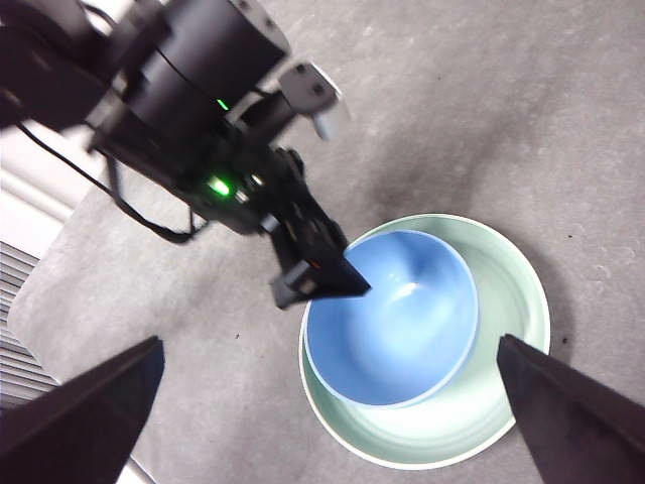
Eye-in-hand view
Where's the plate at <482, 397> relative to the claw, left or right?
right
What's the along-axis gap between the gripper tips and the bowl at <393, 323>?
around 22.7 cm
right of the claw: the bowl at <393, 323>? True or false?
true
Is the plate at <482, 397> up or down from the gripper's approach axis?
down
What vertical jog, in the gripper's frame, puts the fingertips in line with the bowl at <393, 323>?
down: 13.1 cm
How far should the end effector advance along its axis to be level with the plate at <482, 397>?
around 16.1 cm
